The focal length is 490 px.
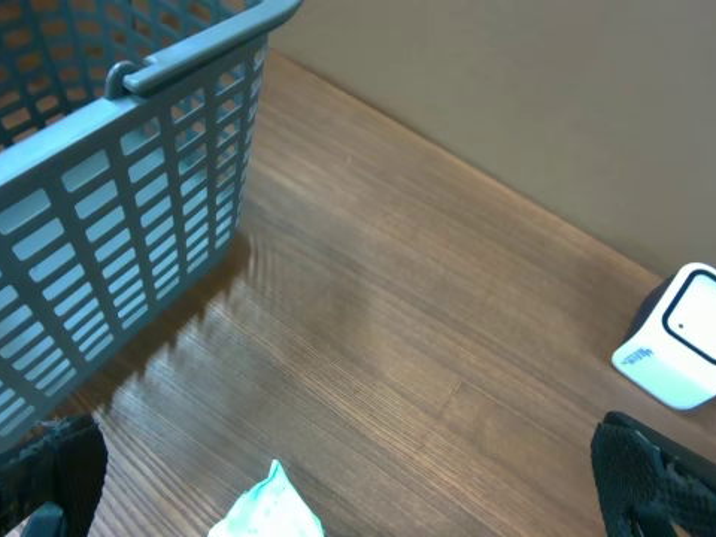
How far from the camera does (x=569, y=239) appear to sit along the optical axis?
613 millimetres

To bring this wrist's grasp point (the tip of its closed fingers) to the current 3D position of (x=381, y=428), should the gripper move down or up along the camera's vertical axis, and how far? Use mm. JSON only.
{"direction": "down", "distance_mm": 110}

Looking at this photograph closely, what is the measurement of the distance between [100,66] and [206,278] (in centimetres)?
23.8

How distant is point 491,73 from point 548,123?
0.286ft

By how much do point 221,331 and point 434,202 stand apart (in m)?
0.305

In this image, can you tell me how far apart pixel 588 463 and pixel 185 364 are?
38.4 cm

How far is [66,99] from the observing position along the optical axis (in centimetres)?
49.2

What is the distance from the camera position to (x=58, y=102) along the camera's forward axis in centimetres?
48.7

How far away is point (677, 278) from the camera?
0.499 m

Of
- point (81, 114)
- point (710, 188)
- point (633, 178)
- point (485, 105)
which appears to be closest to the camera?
point (81, 114)

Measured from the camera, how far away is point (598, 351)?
1.725ft

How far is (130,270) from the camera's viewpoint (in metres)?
0.339

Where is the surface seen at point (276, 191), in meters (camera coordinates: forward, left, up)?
(0.570, 0.096, 0.090)

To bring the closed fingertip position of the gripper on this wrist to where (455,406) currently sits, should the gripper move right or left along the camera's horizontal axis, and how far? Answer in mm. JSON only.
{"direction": "right", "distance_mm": 94}

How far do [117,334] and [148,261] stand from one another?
84mm

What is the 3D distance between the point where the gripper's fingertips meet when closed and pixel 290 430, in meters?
0.347

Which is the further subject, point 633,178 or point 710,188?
point 633,178

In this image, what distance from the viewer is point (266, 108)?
65.1 centimetres

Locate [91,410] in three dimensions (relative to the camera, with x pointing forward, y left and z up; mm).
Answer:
(399, 222, -119)

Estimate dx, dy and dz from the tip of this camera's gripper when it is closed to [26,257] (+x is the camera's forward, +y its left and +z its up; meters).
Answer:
(0.145, 0.165, 0.040)

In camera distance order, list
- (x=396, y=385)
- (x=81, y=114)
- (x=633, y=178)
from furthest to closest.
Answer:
(x=633, y=178) → (x=396, y=385) → (x=81, y=114)

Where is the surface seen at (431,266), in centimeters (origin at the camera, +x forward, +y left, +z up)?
(54.9, -8.3, 0.2)

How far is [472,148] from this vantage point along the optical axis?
2.110 ft

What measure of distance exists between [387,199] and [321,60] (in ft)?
0.816

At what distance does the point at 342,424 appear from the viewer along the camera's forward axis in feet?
1.416
